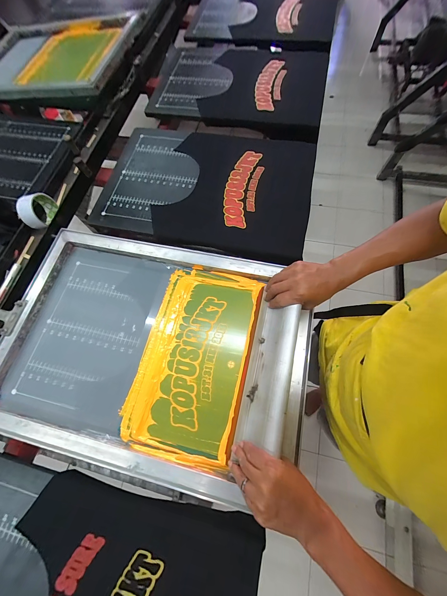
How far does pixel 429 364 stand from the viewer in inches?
9.43

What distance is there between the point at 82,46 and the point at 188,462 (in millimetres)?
1492

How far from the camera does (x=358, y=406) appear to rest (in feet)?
1.124

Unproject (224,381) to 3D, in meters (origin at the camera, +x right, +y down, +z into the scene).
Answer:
(0.001, 0.173, 0.477)

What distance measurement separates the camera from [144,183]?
68.6 cm

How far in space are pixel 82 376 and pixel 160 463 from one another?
24.2 centimetres

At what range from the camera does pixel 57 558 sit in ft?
1.276

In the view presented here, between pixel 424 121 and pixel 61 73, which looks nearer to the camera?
pixel 61 73

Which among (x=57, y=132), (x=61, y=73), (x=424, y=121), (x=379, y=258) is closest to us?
(x=379, y=258)

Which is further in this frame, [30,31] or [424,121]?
[424,121]

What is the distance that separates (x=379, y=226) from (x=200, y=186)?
1.274 m

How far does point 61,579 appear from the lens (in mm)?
379

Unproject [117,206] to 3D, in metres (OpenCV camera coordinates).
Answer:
(-0.302, -0.259, 0.655)

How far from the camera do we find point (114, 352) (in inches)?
20.05

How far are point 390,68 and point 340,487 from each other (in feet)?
7.202

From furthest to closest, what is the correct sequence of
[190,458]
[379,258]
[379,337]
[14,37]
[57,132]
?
[14,37] > [57,132] > [190,458] > [379,258] > [379,337]

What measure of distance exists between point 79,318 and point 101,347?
0.098 meters

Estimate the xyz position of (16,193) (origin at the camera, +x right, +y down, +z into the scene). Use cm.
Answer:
(-61.6, -31.1, 68.4)

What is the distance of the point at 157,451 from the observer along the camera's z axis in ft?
1.425

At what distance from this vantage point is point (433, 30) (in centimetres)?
105.9

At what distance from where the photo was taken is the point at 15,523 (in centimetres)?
40.9

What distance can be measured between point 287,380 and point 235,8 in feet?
4.931

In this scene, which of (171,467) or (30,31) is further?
(30,31)
